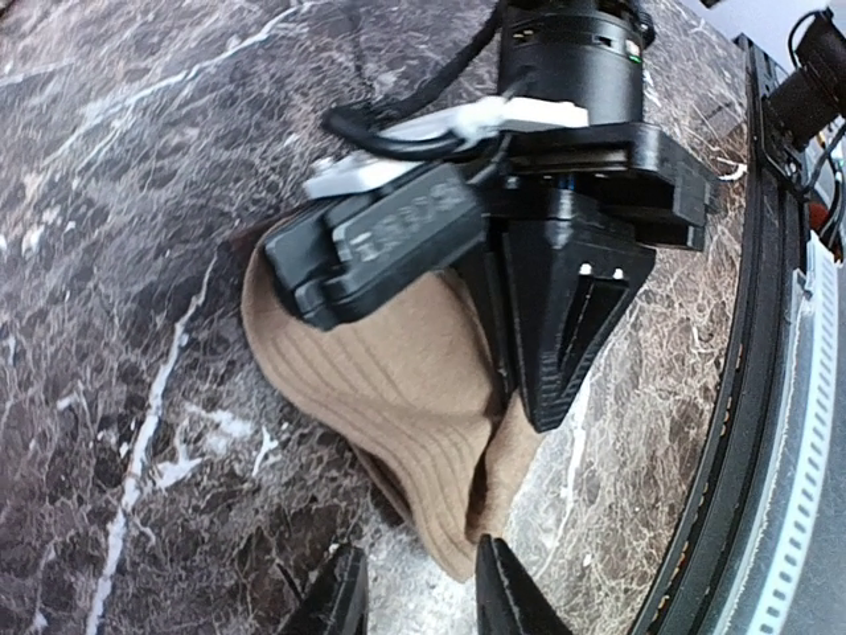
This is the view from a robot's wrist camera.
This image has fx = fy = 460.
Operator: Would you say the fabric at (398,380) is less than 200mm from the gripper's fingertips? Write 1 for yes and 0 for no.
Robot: 1
